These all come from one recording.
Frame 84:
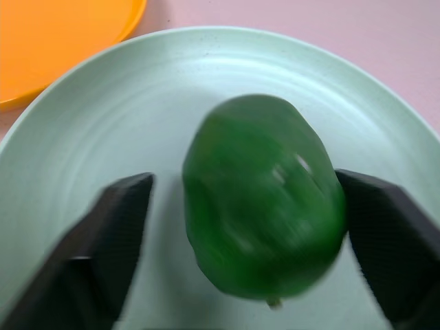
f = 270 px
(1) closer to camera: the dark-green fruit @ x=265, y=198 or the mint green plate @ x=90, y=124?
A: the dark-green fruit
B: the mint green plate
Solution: A
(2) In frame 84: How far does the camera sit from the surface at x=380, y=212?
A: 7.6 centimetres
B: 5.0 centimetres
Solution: A
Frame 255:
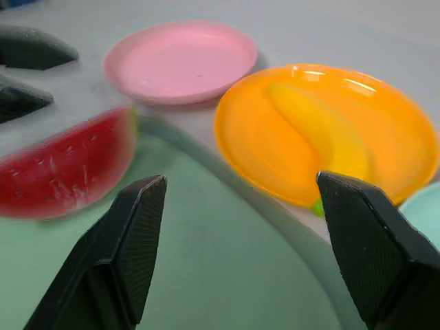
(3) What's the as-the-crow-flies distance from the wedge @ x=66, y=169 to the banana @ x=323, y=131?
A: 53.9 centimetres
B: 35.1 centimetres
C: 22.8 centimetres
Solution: C
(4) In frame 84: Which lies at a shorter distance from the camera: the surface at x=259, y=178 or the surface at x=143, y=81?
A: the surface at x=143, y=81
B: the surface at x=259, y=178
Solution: B
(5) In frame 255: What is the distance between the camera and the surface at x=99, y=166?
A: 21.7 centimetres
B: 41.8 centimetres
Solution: A
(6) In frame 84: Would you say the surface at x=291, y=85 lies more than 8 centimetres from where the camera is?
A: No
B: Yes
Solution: B
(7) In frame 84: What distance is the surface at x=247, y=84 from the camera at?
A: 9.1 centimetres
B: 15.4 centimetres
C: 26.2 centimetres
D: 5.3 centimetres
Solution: B
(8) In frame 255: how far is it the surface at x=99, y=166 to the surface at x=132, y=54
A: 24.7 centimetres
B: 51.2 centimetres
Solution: A
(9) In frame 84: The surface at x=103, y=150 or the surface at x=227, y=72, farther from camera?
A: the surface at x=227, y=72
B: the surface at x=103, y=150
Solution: A
